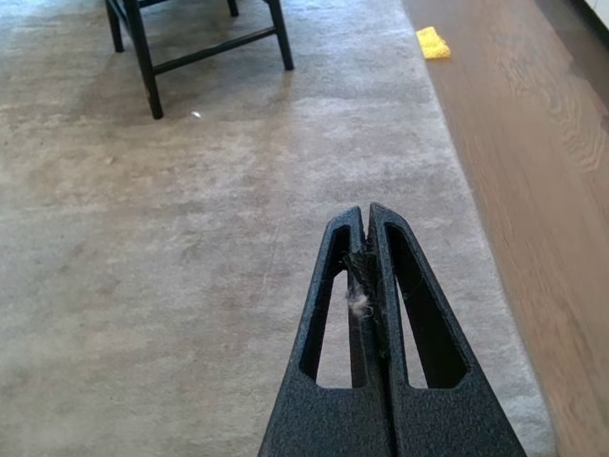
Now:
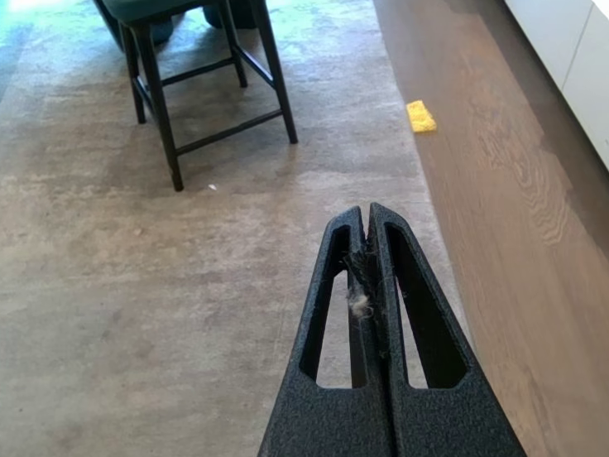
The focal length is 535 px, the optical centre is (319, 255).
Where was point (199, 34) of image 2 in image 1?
out of view
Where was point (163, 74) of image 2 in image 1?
out of view
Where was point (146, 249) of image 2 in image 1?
[116, 178]
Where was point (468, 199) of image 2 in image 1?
[489, 126]
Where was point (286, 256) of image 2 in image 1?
[279, 184]
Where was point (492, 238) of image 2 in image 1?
[518, 166]
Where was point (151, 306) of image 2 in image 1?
[119, 239]
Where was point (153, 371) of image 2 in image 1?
[118, 309]
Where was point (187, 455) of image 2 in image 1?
[154, 404]
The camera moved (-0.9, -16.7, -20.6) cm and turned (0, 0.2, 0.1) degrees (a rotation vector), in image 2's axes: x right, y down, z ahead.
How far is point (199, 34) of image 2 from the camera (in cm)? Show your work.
In image 1: out of view, so can't triangulate
Depth ≈ 213.5 cm
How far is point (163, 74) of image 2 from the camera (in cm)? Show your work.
In image 1: out of view, so can't triangulate
Depth ≈ 192.6 cm
